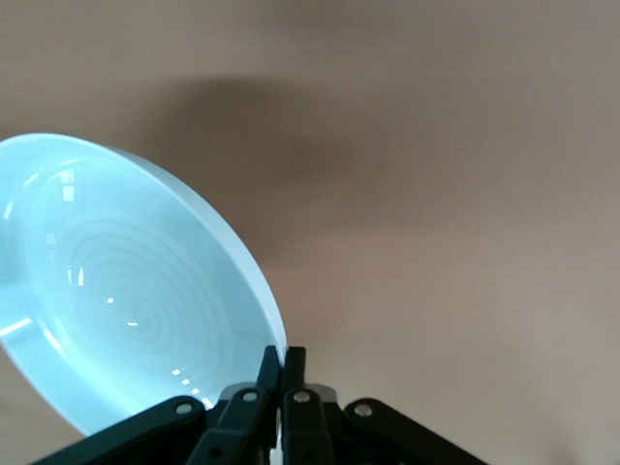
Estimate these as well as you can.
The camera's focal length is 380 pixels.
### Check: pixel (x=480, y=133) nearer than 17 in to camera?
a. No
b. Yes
b.

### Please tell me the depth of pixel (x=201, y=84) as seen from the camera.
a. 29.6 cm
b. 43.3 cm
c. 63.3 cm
a.

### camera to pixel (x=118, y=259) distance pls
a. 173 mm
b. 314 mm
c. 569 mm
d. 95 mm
a.

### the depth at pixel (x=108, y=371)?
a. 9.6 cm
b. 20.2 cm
b.

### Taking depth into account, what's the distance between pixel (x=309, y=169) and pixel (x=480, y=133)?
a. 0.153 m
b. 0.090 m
a.

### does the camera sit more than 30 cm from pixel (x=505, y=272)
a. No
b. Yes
b.

